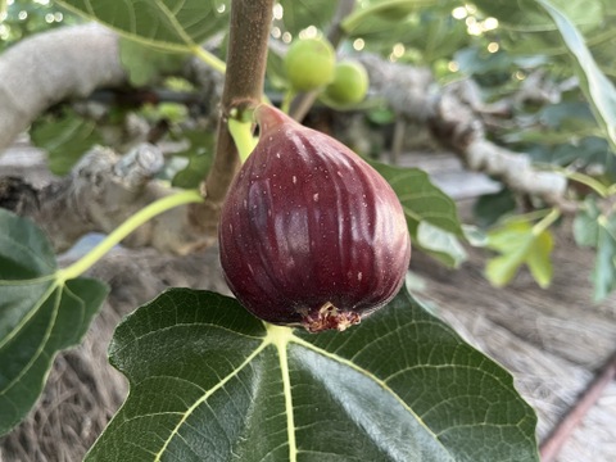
Depth comparison between the ripe purple fig @ 311,231 and the blurred green leaf @ 426,213: which is farther? The blurred green leaf
Depth comparison between the green unripe fig @ 309,63 and point 524,171: which is farther? Point 524,171
Depth comparison between point 84,291 and point 89,379: which is farther? Point 89,379
Estimate depth: point 422,377. 0.315 m
